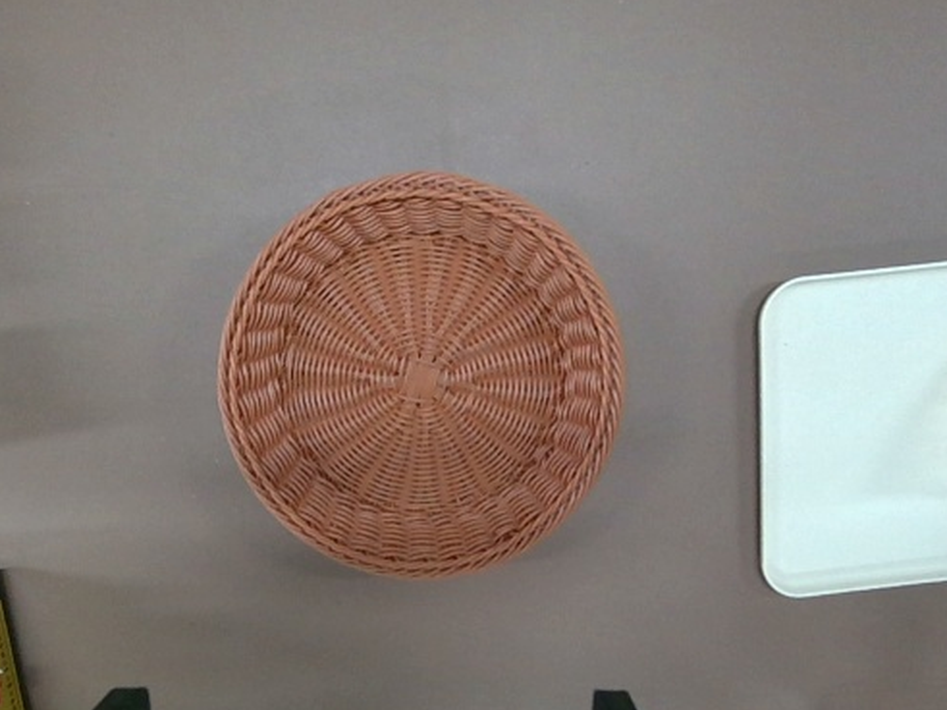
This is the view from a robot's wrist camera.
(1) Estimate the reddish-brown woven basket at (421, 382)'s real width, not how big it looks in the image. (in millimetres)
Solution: 289 mm wide.
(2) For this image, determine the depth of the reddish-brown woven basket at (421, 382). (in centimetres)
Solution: The camera is 58.0 cm from the reddish-brown woven basket at (421, 382).
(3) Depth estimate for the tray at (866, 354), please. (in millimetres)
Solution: Approximately 591 mm.
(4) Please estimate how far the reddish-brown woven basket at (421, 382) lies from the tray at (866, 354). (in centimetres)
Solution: Close to 35.5 cm.
